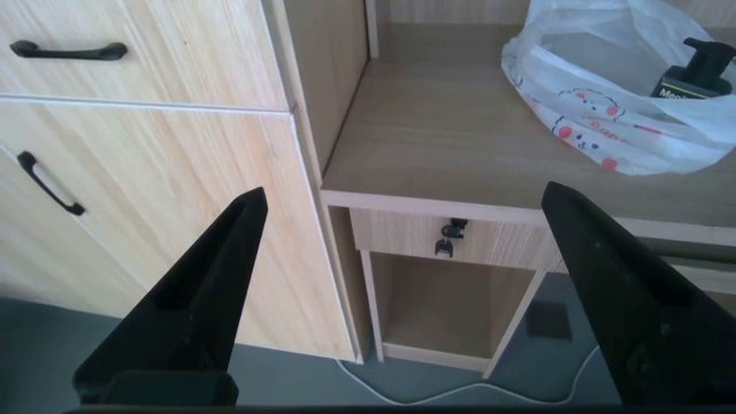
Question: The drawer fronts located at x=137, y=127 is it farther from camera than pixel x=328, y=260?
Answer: no

